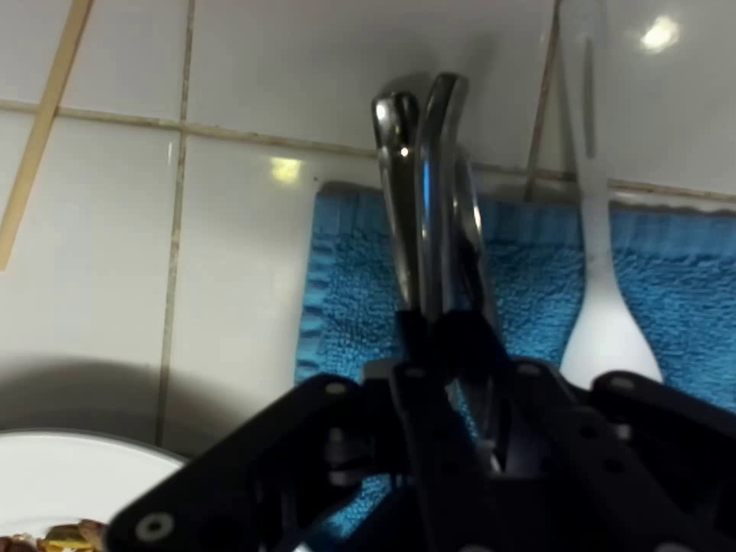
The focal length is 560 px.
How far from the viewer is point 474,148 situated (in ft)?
0.582

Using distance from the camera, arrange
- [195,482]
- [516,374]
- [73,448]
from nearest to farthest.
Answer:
[195,482] → [516,374] → [73,448]

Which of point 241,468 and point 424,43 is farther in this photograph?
point 424,43

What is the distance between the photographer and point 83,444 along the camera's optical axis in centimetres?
16.8

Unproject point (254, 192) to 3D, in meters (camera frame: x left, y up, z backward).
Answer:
(0.036, 0.027, -0.179)

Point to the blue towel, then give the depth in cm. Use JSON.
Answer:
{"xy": [347, 284], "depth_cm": 18.0}

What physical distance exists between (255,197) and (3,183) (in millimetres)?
83

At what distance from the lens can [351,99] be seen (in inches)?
6.87

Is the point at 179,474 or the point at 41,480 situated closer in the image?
the point at 179,474

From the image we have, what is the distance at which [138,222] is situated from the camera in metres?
0.180

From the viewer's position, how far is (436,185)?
16.7cm

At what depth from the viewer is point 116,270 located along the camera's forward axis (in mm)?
182

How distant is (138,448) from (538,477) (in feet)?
0.395

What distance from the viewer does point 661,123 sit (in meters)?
0.177

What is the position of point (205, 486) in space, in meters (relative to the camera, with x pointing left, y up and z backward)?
(0.026, -0.034, -0.090)

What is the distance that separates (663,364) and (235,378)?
14.0 cm

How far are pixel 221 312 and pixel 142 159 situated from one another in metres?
0.055

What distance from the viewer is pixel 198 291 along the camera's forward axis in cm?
18.3
